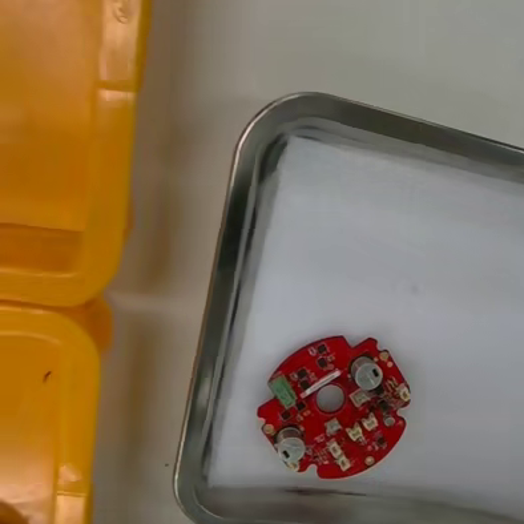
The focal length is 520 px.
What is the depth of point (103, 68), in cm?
20.2
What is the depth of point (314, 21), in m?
0.27
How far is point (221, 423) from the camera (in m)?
0.32
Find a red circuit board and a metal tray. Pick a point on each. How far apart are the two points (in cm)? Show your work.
Red circuit board: pixel (299, 418), depth ≈ 32.5 cm
Metal tray: pixel (260, 149), depth ≈ 26.2 cm
Offset in the image plane ≈ 15.0 cm
Depth offset = 32.5 − 26.2 = 6.3 cm
Distance = √(offset in the image plane² + depth offset²) = √(15.0² + 6.3²) = 16.3 cm
